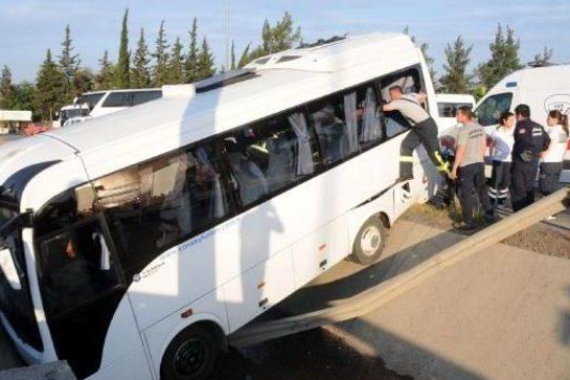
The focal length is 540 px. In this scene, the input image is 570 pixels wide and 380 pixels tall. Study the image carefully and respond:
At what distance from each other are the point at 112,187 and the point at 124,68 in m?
47.7

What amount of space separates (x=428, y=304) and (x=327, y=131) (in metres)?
2.53

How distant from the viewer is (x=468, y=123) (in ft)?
26.7

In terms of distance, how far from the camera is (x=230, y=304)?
19.9 feet

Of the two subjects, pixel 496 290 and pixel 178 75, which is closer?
pixel 496 290

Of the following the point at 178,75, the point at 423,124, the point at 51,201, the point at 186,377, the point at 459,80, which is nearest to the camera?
the point at 51,201

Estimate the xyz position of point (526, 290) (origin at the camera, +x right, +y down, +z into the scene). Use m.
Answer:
(2.80, 1.17, 6.40)

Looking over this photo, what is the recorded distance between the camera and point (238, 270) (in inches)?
240

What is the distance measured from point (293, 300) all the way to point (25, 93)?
69.8m

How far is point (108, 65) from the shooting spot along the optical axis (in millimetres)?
52318

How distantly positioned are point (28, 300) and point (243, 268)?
2.27 metres

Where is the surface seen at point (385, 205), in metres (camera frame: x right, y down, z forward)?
(1.46, 0.23, 7.98)

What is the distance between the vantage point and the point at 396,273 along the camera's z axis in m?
7.81

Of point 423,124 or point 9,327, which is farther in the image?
point 423,124

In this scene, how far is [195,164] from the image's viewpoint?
228 inches

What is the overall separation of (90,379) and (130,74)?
47.8 m

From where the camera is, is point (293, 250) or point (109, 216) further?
point (293, 250)

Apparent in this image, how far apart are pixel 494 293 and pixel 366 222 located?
1.98 m

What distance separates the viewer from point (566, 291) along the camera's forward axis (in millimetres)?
6188

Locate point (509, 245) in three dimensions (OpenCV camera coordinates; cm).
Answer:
(292, 72, 716)

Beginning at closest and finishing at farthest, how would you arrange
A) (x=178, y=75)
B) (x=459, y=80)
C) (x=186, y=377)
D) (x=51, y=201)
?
(x=51, y=201), (x=186, y=377), (x=459, y=80), (x=178, y=75)

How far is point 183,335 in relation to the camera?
5777mm

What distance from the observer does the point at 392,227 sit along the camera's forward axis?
8.85 meters
